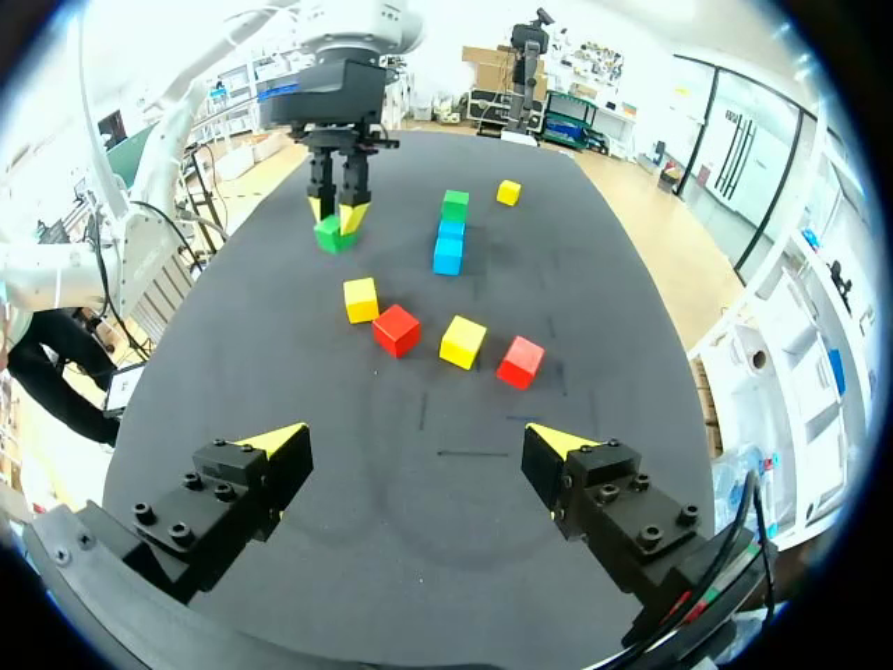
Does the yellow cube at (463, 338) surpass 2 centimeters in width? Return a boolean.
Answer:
true
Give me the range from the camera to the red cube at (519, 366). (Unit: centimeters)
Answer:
The camera is 23.3 centimeters from the red cube at (519, 366).
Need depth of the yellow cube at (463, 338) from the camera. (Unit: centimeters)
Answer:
Roughly 24.7 centimeters from the viewpoint.
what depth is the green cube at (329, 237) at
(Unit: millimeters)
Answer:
The green cube at (329, 237) sits about 292 millimeters away.
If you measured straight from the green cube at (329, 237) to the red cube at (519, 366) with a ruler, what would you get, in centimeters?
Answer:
Estimated: 22.7 centimeters.
